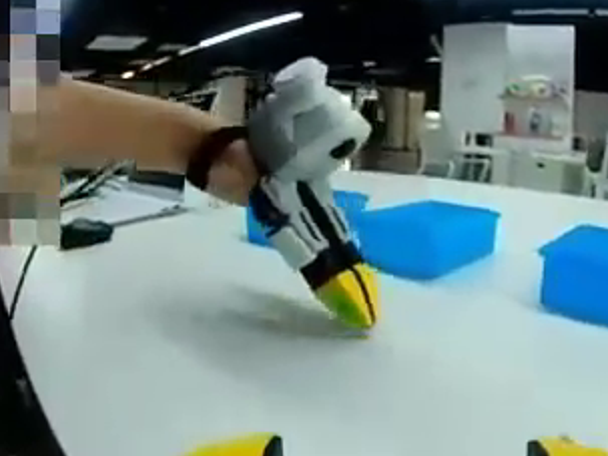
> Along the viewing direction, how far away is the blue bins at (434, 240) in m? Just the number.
0.43
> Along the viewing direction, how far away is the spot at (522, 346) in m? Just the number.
0.28
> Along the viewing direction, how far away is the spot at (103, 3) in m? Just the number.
3.99
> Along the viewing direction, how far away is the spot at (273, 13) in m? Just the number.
4.50
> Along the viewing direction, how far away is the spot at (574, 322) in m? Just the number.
0.31
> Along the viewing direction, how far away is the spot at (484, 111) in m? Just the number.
4.08
